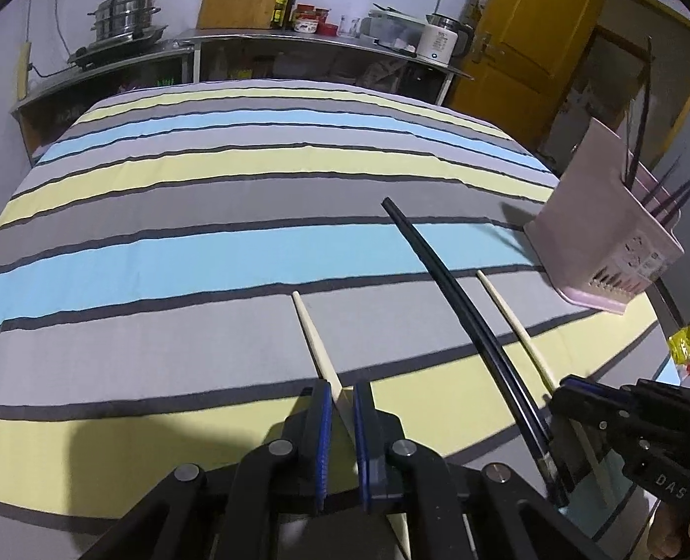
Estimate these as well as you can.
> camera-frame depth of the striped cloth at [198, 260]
15.3 cm.
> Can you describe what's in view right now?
My gripper is over a table with a striped cloth, where pale and black chopsticks lie near a pinkish holder with more dark sticks in it.
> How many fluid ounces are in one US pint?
16 fluid ounces
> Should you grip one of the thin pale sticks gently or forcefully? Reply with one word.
Gently
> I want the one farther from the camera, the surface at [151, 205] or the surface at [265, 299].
It would be the surface at [151, 205].
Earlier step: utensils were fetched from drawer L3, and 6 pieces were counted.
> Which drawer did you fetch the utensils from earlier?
I fetched them from drawer L3.
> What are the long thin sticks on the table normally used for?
Picking up food
